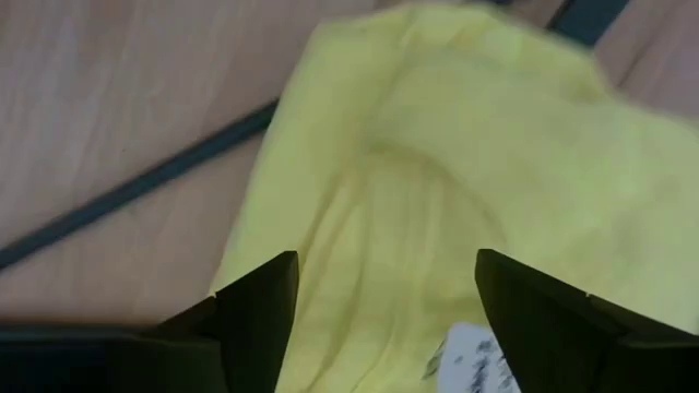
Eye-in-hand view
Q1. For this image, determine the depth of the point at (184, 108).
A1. I'd say 16.3 cm.

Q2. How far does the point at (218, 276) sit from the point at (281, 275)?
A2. It's about 9.1 cm.

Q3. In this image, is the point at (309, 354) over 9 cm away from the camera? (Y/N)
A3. Y

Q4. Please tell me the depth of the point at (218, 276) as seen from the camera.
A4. It's roughly 16.4 cm from the lens.

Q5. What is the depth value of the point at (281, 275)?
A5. I'd say 8.7 cm.

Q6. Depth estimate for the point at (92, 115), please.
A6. Close to 16.3 cm.

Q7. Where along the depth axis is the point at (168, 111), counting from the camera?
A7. Roughly 16.3 cm.

